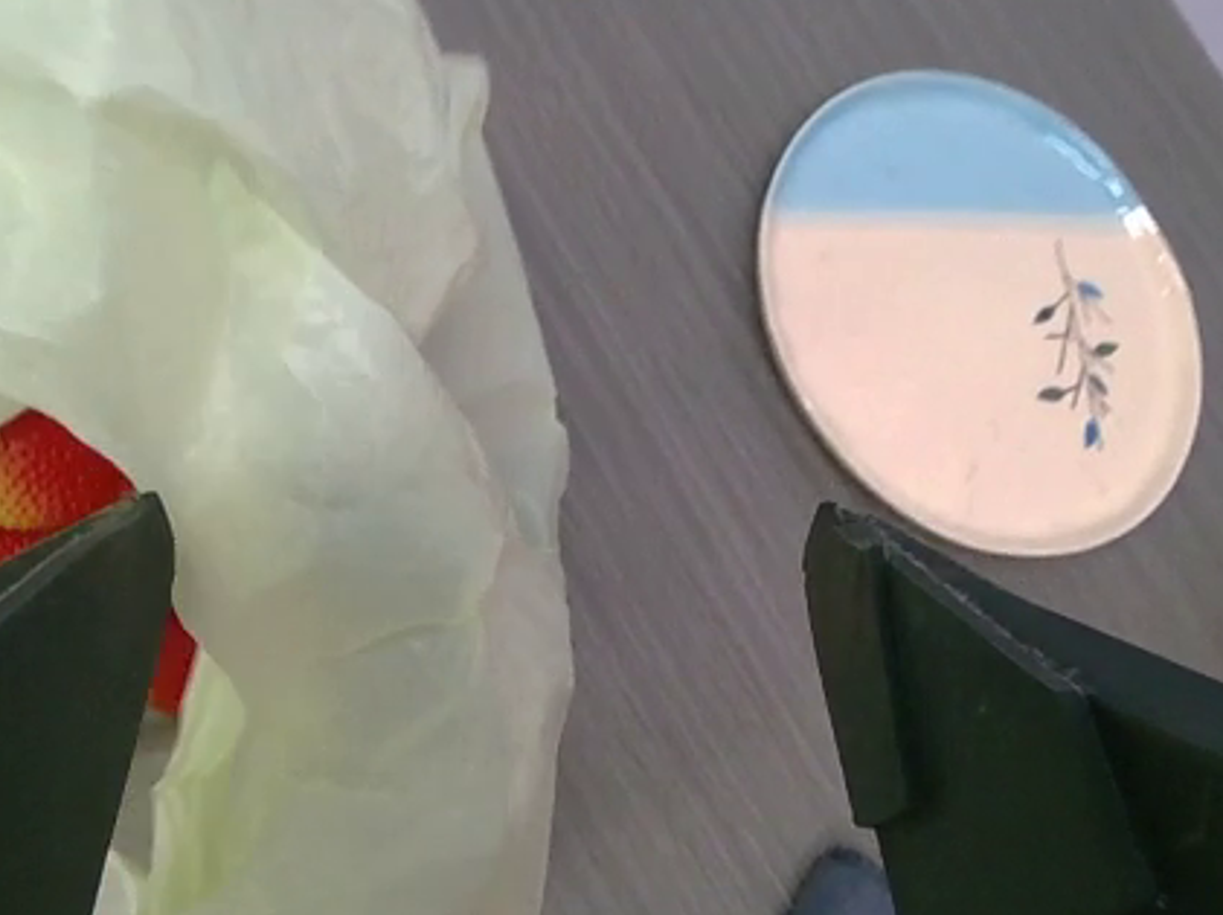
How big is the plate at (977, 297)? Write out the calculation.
Physical size ≈ 20.6 cm
Opposite edges: (836, 101), (1123, 531)
Size in the image = sqrt((1123 - 836)^2 + (531 - 101)^2) = 517 px
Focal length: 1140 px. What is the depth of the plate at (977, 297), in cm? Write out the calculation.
Depth = focal length * physical size / size in the image = 1140 * 20.6 / 517 = 45.4 cm
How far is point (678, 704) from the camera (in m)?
0.39
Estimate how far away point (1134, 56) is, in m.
0.54
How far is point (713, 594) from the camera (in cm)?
40.1
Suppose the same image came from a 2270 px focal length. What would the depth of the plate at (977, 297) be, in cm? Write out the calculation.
Depth = focal length * physical size / size in the image = 2270 * 20.6 / 517 = 90.4 cm
